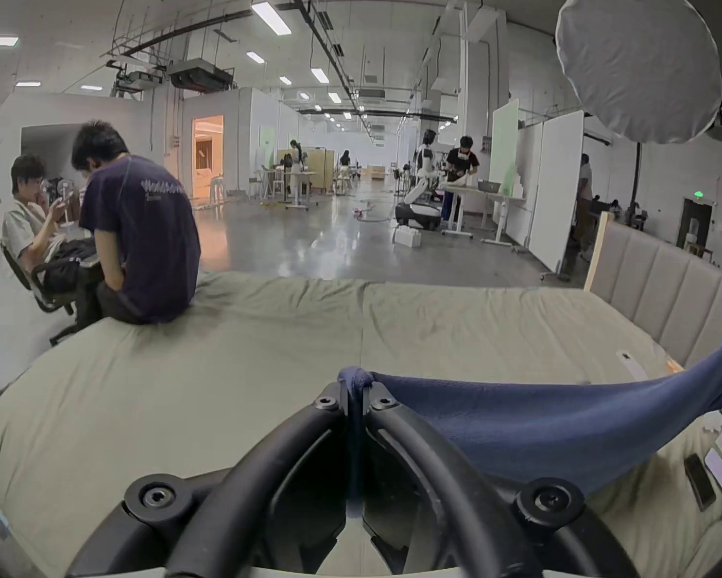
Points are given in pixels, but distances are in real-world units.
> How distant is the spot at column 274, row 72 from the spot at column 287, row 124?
160.0 centimetres
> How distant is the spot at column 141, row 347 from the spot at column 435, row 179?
418.6 centimetres
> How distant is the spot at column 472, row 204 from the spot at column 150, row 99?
826.4 centimetres
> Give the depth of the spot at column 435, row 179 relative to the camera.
392.0 centimetres
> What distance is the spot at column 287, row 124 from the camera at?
661.6 centimetres
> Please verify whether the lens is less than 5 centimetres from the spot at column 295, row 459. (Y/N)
N
